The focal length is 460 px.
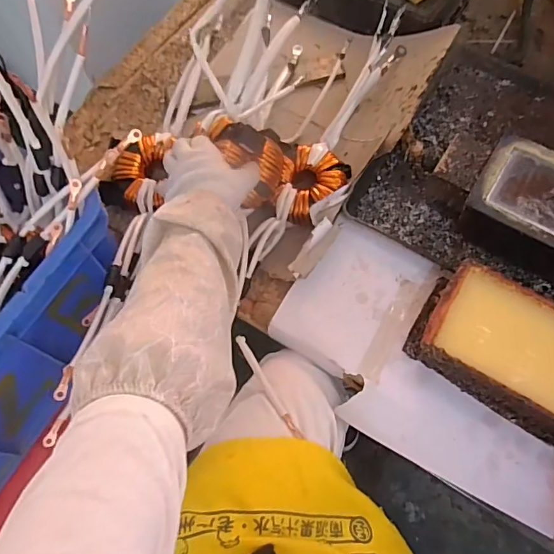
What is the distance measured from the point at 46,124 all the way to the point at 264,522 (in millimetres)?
469

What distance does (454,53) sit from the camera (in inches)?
30.09

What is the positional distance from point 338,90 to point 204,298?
21.98 inches

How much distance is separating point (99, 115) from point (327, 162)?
0.393 m

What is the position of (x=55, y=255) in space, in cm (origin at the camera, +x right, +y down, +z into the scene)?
(-23.5, -2.2, 53.1)

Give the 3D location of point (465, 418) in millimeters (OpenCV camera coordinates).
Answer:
(229, 171, 529)

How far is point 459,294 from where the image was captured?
0.530 meters

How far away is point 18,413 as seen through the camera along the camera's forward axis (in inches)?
23.46

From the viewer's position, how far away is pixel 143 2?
1.421 m

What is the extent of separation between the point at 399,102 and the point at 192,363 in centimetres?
56.8

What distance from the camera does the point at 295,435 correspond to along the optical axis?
53.5cm

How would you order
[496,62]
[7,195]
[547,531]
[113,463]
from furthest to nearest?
[496,62], [7,195], [547,531], [113,463]

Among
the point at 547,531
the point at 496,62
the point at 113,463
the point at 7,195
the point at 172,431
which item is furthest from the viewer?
the point at 496,62

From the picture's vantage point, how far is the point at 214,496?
1.634 ft

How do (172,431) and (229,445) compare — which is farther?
(229,445)

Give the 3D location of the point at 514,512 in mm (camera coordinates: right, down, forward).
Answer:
(269, 266, 486)

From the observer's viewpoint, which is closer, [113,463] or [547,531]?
[113,463]

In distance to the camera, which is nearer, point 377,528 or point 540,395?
point 540,395

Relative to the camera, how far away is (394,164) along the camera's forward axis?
694 millimetres

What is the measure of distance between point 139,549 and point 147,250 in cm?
29.7

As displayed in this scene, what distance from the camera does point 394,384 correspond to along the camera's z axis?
0.554 m

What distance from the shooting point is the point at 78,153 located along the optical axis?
0.782 meters

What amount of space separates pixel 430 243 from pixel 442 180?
8.8 centimetres
